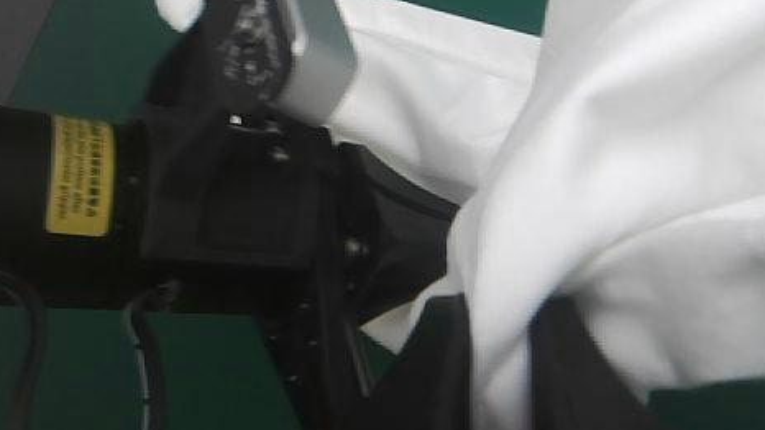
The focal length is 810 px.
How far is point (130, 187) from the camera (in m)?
0.225
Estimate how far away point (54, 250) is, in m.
0.219
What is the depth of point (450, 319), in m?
0.108
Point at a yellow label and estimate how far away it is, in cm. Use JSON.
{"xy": [82, 176], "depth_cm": 22.1}
